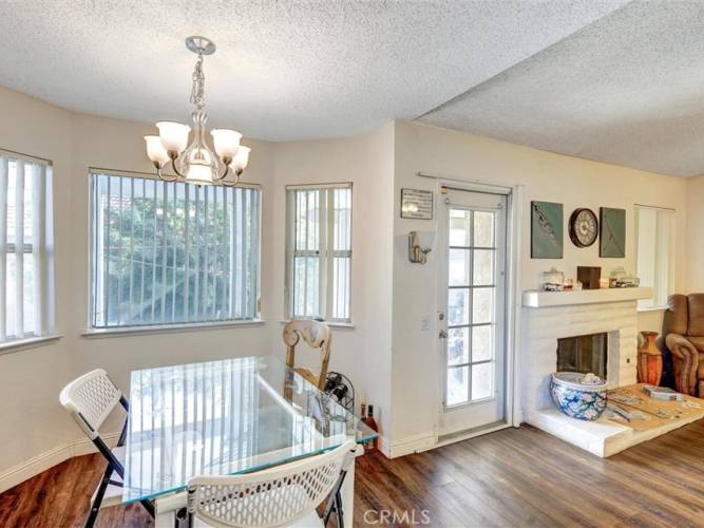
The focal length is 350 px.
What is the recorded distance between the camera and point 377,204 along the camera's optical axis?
2736 mm

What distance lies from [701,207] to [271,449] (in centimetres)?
571

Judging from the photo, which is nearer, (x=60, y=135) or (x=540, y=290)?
(x=60, y=135)

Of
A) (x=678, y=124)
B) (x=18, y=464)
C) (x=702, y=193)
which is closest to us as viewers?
(x=18, y=464)

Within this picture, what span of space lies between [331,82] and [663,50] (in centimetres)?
190

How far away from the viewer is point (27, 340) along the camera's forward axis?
7.07 ft

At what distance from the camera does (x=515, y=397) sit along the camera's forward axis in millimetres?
3170

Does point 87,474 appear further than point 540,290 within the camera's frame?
No

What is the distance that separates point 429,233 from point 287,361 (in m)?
1.38

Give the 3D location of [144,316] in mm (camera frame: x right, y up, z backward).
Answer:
(-1593, -399, -2633)

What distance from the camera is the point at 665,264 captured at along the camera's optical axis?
461 cm

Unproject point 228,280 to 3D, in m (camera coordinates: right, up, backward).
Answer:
(-1.05, -0.14, -2.93)

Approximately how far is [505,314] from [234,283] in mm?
2395

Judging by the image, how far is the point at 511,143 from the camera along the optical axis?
10.3 ft

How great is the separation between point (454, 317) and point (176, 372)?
213cm

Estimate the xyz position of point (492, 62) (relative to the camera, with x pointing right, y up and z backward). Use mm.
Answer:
(745, 1076, -1929)

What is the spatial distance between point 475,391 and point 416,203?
172 cm

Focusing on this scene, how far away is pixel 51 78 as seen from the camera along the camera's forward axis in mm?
1943

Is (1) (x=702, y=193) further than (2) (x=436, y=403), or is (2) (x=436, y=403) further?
(1) (x=702, y=193)

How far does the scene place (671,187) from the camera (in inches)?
176

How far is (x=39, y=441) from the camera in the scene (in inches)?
88.0

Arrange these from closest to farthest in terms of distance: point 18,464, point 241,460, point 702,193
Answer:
point 241,460, point 18,464, point 702,193

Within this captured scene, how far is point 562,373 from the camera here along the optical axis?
3.31 m
